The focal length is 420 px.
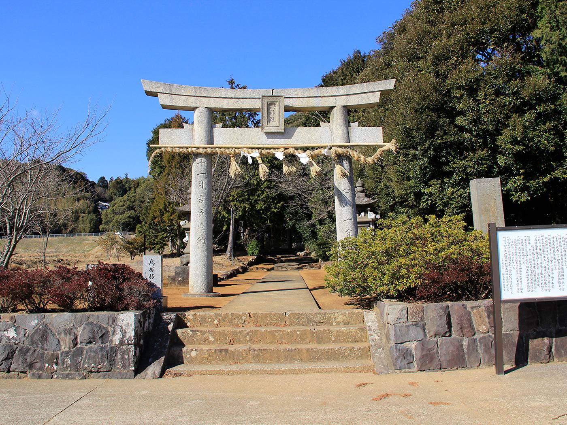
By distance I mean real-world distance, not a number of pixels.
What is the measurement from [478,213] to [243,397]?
19.9ft

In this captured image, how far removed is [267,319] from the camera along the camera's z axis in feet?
20.6

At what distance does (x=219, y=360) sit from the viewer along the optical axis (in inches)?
220

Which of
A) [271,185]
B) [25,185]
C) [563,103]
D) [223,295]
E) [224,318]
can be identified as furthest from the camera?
[271,185]

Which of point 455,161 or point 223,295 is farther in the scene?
point 455,161

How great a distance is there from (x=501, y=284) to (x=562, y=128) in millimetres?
9401

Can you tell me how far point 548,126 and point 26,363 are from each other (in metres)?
13.1

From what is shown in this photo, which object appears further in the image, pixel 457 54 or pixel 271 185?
pixel 271 185

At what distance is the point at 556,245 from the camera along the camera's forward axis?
4992 millimetres

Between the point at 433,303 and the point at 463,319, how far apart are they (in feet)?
1.37

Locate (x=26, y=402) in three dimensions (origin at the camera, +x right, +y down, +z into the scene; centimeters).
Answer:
(-266, 196, 432)

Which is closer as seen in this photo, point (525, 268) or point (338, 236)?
point (525, 268)

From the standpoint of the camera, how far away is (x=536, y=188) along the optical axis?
12.3 metres

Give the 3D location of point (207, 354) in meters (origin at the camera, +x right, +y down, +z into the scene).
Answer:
(-1.02, 1.91, 5.60)

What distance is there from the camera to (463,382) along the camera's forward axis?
15.4 ft

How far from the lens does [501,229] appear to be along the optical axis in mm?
4977

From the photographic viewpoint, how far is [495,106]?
1226cm

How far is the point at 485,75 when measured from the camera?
494 inches

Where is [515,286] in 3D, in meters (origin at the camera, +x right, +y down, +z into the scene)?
(2.73, 0.87, 4.90)

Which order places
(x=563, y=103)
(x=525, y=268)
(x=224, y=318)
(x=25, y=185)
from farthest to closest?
(x=563, y=103) → (x=25, y=185) → (x=224, y=318) → (x=525, y=268)

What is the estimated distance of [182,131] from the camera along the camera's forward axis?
9.27 m

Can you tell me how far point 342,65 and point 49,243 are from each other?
3114 centimetres

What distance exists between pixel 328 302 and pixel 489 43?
35.9 feet
